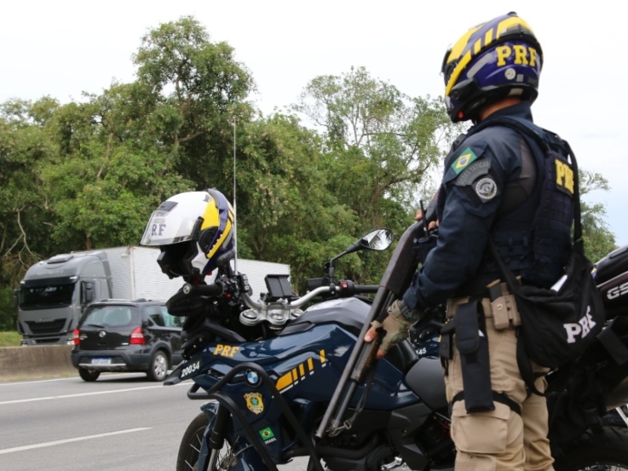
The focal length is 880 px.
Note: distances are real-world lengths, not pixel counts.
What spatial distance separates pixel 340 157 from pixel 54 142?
518 inches

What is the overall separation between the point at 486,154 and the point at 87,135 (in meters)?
33.2

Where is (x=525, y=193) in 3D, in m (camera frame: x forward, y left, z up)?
(2.99, -0.72, 0.14)

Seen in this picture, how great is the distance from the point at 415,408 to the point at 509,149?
120 cm

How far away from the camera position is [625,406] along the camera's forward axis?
13.3ft

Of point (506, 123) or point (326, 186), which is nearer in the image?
point (506, 123)

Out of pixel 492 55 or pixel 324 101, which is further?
pixel 324 101

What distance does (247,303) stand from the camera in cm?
431

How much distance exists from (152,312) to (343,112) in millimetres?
26768

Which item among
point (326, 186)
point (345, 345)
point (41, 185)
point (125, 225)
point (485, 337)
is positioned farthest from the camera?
point (326, 186)

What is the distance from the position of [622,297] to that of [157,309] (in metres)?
15.1

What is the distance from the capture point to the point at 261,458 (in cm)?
402

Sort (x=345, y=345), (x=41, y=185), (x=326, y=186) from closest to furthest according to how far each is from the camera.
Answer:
(x=345, y=345) < (x=41, y=185) < (x=326, y=186)

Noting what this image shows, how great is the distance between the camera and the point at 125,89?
29.9m

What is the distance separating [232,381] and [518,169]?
170 centimetres

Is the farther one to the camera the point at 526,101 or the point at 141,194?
the point at 141,194

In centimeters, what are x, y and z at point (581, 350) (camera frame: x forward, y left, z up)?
(300, -91, -39)

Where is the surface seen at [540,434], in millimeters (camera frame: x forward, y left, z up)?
(3091, -798, -702)

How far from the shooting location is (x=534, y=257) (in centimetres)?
299

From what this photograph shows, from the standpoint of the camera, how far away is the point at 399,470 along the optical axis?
13.4 feet

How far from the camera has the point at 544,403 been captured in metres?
3.12

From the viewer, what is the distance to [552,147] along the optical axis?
3129 mm

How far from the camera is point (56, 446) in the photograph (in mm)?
8133
